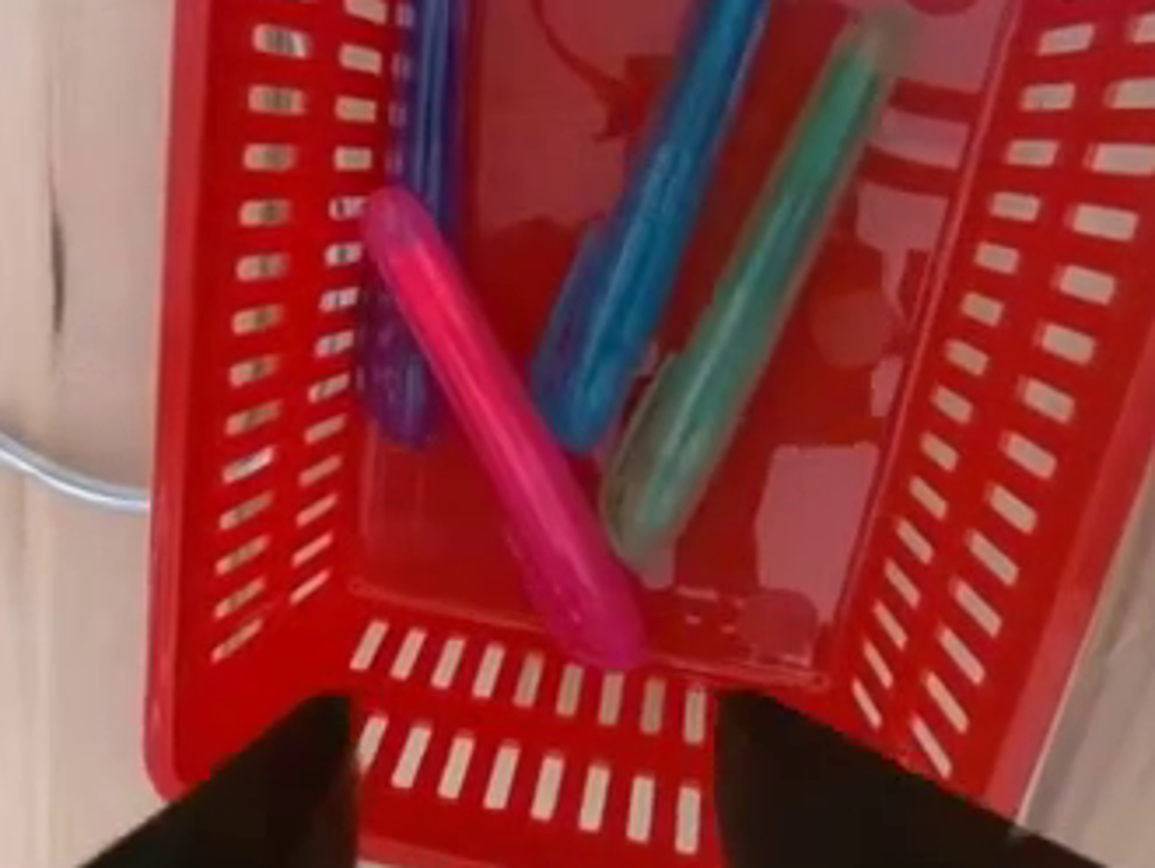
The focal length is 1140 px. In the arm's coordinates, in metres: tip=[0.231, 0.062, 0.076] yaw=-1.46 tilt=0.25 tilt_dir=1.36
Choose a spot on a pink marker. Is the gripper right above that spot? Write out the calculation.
Pink marker: at (498, 428)
Spot straight below the gripper: (625, 535)
Error right in the image ≈ -0.019 m
Error up in the image ≈ 0.019 m
Image right, in the arm's axes = (cos(yaw), sin(yaw)) = (cos(-1.46), sin(-1.46)) = (0.111, -0.994)
Image up, in the arm's axes = (-sin(yaw), cos(yaw)) = (0.994, 0.111)
Move = error right * image right + error up * image up = -0.019 * (0.111, -0.994) + 0.019 * (0.994, 0.111) = (0.017, 0.021) m
Goal = tip + move = (0.231, 0.062) + (0.017, 0.021) = (0.248, 0.083) m
Distance to move = sqrt(0.017^2 + 0.021^2) = 0.027 m
Lined up (within 0.02 m)? 0.027 >= 0.02, so no
